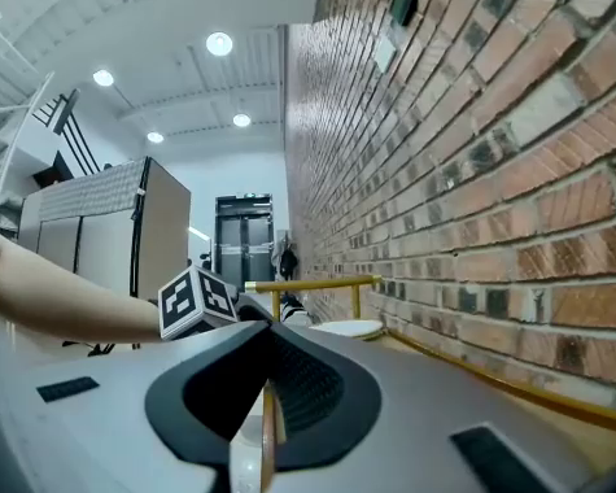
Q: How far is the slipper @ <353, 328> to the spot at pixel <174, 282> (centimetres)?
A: Approx. 38.3 cm.
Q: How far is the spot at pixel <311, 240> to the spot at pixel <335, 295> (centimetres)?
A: Approx. 86.9 cm.
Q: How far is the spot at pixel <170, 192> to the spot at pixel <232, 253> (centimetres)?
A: Approx. 378.2 cm.
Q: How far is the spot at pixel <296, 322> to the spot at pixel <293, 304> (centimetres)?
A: Approx. 40.5 cm.
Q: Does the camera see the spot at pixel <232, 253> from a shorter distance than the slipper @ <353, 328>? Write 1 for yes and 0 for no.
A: 0
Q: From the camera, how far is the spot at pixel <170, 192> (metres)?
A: Approx. 1.588 m.
